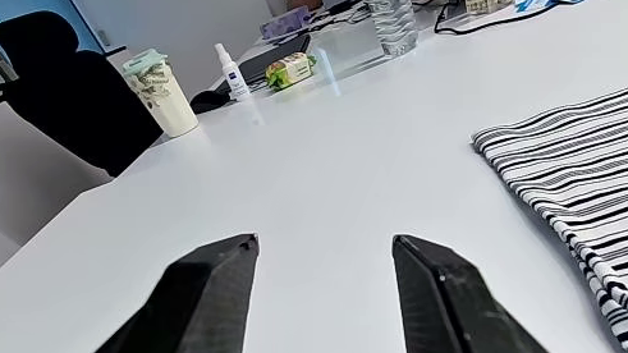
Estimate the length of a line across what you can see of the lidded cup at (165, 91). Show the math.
Actual size: about 7.8 cm
Edges: (144, 104), (178, 84)
Size in the image = sqrt((178 - 144)^2 + (104 - 84)^2) = 39 px
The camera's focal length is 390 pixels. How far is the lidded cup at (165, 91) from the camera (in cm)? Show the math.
Depth = focal length * actual size / size in the image = 390 * 7.8 / 39 = 78.0 cm
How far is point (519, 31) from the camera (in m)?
0.533
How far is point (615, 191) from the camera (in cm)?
22.6
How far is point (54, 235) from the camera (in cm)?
57.6
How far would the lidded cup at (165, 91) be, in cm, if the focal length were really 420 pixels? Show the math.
Depth = focal length * actual size / size in the image = 420 * 7.8 / 39 = 84.0 cm
